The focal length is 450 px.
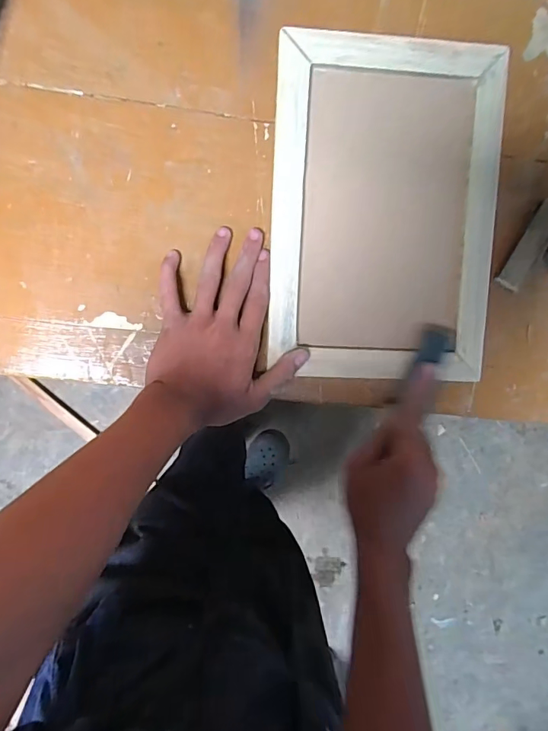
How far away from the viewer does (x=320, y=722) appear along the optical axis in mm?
406

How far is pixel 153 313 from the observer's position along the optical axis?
41.2cm

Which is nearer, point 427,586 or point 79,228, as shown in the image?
point 79,228

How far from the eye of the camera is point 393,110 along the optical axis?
0.402 meters

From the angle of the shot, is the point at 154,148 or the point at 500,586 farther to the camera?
the point at 500,586

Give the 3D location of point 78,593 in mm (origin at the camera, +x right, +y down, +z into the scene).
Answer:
(-106, 123, 244)

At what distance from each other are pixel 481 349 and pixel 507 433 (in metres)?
1.000

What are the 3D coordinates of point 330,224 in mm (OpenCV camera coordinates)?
(52, -129, 413)

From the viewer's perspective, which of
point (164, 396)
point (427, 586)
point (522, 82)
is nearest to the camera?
point (164, 396)

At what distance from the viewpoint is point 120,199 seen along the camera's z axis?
0.398m

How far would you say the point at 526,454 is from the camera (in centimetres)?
128.7

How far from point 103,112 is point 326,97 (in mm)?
194

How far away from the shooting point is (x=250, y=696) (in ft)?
1.250

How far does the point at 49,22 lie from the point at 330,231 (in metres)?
0.293

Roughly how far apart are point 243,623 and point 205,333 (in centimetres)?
32.6

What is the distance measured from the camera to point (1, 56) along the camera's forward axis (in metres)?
0.379

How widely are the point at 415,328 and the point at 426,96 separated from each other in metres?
0.206

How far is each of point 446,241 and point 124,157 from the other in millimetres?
299

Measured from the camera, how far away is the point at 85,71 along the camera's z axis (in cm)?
38.6

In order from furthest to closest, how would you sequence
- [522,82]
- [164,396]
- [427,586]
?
[427,586]
[522,82]
[164,396]

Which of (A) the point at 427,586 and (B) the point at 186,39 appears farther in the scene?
(A) the point at 427,586

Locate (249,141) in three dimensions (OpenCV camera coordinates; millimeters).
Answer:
(-22, -201, 404)

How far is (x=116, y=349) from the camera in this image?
412 millimetres
